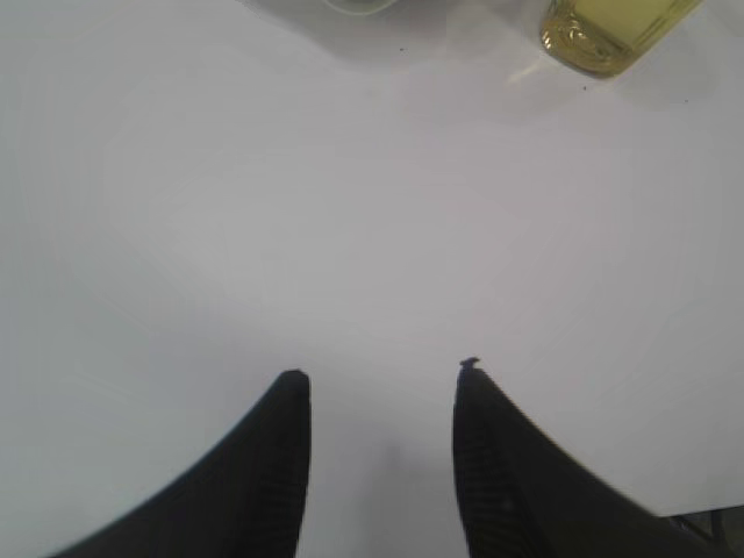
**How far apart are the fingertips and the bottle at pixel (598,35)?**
About 296 mm.

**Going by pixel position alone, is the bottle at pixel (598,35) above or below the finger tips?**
Above.

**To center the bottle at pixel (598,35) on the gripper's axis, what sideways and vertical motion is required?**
Right by 126 mm / up by 74 mm.

